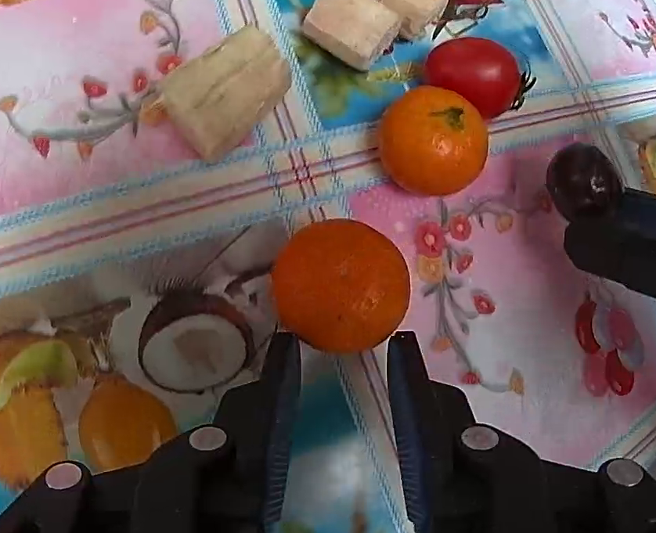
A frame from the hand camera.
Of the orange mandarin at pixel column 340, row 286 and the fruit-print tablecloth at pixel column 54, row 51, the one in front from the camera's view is the orange mandarin.
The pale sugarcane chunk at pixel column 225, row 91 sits 122 millimetres from the camera.
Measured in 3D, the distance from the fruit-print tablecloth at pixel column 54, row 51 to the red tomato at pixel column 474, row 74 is 144 millimetres.
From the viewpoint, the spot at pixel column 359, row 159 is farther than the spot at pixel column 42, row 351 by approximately 35 millimetres.
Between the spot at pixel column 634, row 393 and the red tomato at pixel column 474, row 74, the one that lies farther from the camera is the spot at pixel column 634, row 393.
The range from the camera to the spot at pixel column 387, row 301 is 111 millimetres.
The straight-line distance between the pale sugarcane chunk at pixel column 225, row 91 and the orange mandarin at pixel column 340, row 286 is 61 millimetres.
